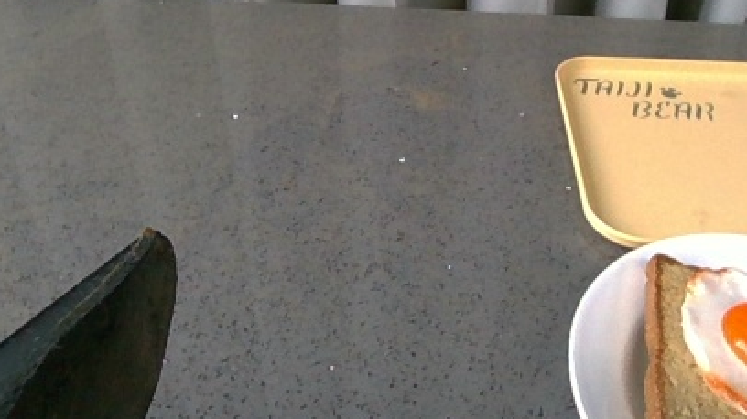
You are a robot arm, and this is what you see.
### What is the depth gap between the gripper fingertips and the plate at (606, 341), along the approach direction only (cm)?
approximately 16.9 centimeters

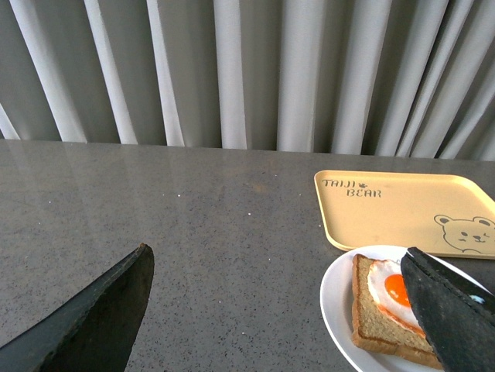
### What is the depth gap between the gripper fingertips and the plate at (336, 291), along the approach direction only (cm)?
approximately 16.9 centimeters

